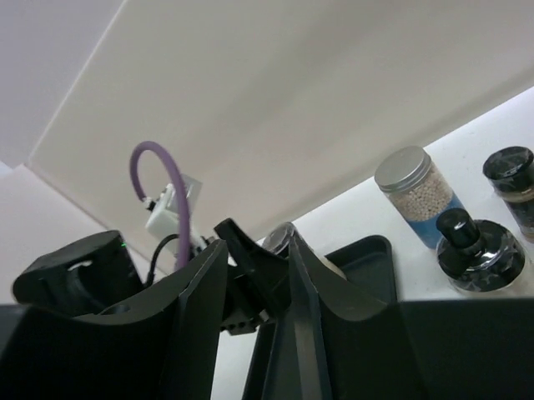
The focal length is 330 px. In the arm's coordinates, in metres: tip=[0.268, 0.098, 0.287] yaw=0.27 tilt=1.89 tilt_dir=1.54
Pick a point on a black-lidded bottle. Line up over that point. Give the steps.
Black-lidded bottle: pixel (485, 262)
Spot straight below the gripper: below the picture
Error right in the picture ≈ 0.080 m
Error up in the picture ≈ 0.074 m
Picture right, in the arm's axes = (cos(yaw), sin(yaw)) = (cos(0.27), sin(0.27)) = (0.964, 0.267)
Picture up, in the arm's axes = (-sin(yaw), cos(yaw)) = (-0.267, 0.964)
Move = error right × picture right + error up × picture up = 0.080 × (0.964, 0.267) + 0.074 × (-0.267, 0.964) = (0.057, 0.093) m
New position = tip + move = (0.268, 0.098) + (0.057, 0.093) = (0.325, 0.191) m
Distance to move = √(0.057² + 0.093²) = 0.109 m
Lined up before the move (within 0.02 m)? 0.109 ≥ 0.02, so no
